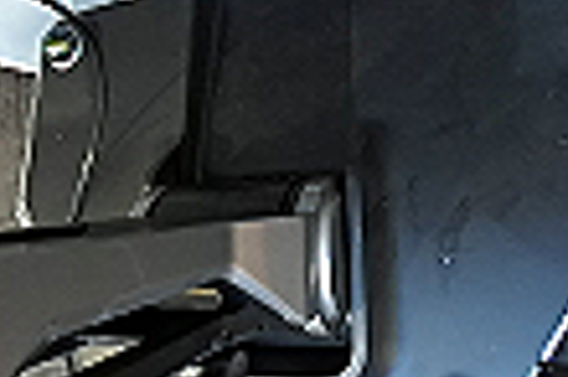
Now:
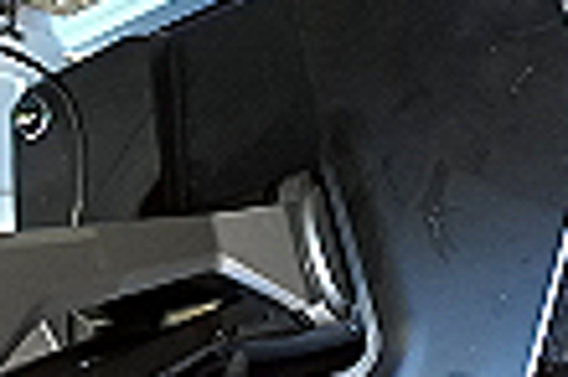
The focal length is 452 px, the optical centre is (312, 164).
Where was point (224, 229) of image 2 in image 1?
[241, 239]
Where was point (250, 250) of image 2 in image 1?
[261, 263]
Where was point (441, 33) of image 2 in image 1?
[500, 64]
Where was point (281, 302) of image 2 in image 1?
[280, 313]
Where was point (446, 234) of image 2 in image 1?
[455, 271]
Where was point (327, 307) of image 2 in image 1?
[322, 321]
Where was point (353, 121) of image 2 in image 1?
[388, 134]
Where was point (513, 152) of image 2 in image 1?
[544, 207]
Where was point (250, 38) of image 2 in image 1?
[299, 16]
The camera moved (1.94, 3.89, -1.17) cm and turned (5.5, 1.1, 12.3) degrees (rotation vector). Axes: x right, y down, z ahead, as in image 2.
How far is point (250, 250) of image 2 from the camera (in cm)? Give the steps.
In image 1: (261, 263)
Lens distortion: small
With the camera's turn undone = (261, 263) rotated by (-5.5, -1.1, -12.3) degrees = (278, 319)
Parallax in y = 319 - 250 = 69 px
Pixels from centre = 319 - 164 = 155 px
Depth = (focal length * move down - pixels from centre * move ahead) / parallax = (452 * 3.89 - 155 * (-1.17)) / 69 = (1758.28 - (-181.35)) / 69 = 1939.63 / 69 = 28.1 cm
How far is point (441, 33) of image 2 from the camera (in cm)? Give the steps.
In image 1: (500, 64)
Lens distortion: small
With the camera's turn undone = (500, 64) rotated by (-5.5, -1.1, -12.3) degrees = (466, 73)
Parallax in y = 73 - 33 = 40 px
Pixels from centre = 73 - 164 = -91 px
Depth = (focal length * move down - pixels from centre * move ahead) / parallax = (452 * 3.89 - (-91) * (-1.17)) / 40 = (1758.28 - 106.47) / 40 = 1651.81 / 40 = 41.3 cm
